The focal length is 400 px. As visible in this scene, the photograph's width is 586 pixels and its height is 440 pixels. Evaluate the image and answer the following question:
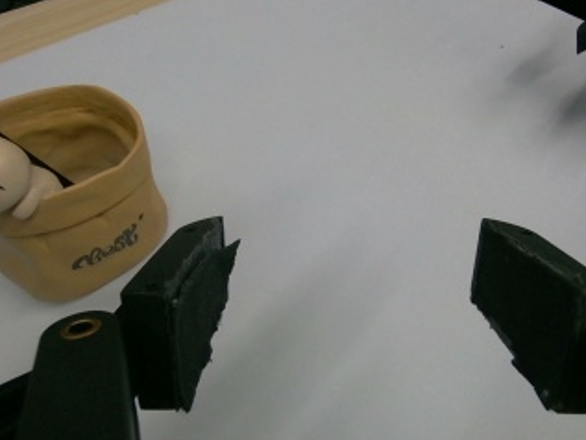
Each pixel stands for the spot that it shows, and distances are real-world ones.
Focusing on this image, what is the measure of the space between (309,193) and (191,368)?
203 mm

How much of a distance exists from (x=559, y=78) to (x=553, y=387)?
1.390 ft

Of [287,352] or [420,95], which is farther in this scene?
[420,95]

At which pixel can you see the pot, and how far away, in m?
[71, 196], 0.162 m

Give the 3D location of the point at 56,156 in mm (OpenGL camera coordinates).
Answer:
(-126, 34, -219)

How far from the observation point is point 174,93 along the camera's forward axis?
31.3cm

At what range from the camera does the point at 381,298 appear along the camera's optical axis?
0.232 meters

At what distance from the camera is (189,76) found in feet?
1.071

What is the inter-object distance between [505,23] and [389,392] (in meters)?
0.437

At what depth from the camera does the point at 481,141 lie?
0.321 metres

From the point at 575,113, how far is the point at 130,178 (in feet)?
1.274

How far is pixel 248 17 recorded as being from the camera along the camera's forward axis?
15.13 inches

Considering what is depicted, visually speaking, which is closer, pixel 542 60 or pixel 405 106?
pixel 405 106

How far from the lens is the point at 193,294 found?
77 mm

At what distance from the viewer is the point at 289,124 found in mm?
307

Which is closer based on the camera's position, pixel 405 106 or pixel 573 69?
pixel 405 106

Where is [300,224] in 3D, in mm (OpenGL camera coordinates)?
(5, -3, -257)

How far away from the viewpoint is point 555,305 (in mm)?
70
